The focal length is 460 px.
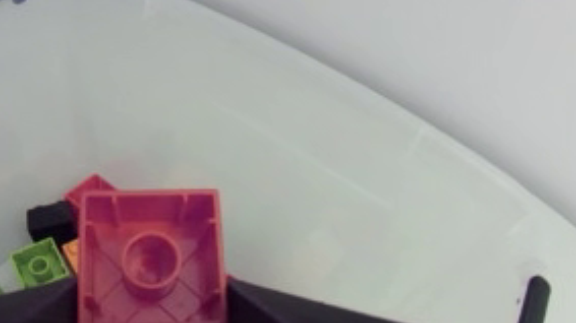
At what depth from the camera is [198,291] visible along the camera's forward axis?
0.10 meters

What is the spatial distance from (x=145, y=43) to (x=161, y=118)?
1.76 inches

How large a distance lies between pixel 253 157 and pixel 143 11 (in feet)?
0.30

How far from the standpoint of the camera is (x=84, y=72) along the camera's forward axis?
0.26 meters

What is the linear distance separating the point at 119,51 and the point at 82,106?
5.9 cm

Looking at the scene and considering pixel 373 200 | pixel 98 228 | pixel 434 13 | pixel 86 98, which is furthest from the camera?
pixel 434 13

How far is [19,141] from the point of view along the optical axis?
248 millimetres

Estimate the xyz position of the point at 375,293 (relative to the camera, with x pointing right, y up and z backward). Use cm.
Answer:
(4.9, -6.8, -23.6)

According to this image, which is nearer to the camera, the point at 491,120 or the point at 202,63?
the point at 202,63

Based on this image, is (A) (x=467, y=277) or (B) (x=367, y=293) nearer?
(A) (x=467, y=277)

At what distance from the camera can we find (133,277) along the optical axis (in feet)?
0.29

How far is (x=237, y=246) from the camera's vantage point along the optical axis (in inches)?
10.91

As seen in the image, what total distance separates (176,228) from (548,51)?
41.1 cm

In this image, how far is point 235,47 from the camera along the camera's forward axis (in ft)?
0.67

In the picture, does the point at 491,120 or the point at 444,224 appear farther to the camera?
the point at 491,120

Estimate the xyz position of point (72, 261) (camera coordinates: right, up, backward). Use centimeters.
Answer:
(-13.5, -6.5, -26.8)

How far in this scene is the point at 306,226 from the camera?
0.780 feet

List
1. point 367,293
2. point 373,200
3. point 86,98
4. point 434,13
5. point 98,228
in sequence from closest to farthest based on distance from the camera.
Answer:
point 98,228, point 373,200, point 367,293, point 86,98, point 434,13

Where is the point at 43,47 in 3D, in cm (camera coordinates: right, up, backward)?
(-13.6, 6.7, -23.2)

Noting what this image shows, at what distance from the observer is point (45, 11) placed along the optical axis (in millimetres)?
220

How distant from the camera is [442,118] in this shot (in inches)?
19.12
